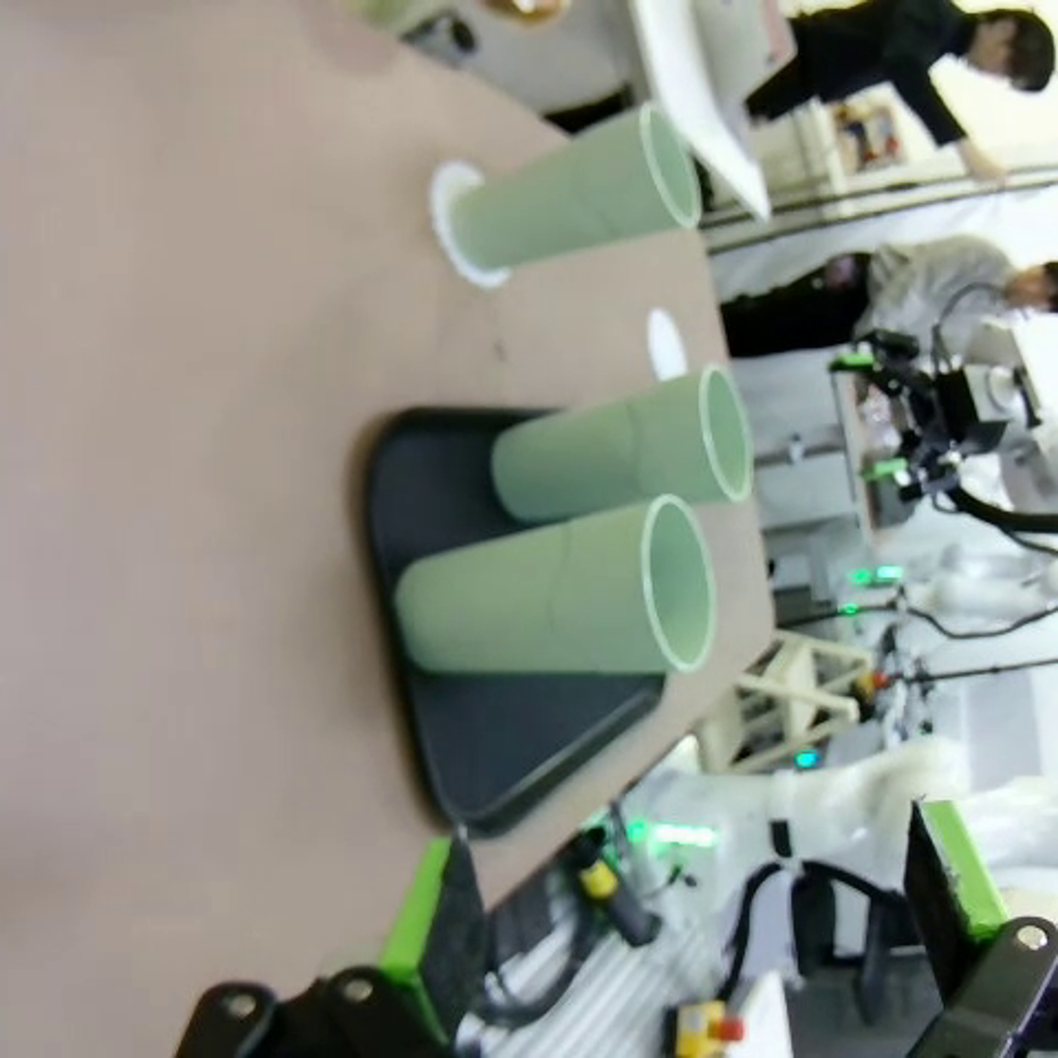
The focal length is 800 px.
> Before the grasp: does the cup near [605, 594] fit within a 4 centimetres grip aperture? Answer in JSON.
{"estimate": false}
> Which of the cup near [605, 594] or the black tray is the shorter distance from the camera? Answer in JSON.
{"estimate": "cup"}
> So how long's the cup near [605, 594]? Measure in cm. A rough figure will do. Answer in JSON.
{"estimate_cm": 17}
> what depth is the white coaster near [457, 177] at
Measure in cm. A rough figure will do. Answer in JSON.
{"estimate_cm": 54}
